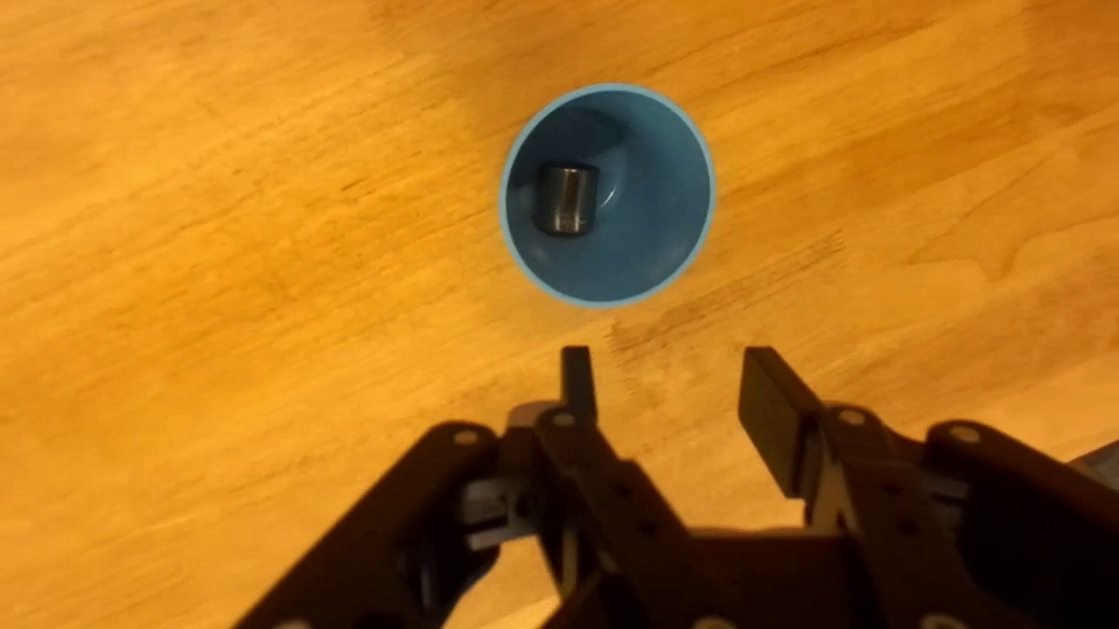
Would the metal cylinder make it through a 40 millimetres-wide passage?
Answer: yes
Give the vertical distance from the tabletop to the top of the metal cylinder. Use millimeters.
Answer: 32
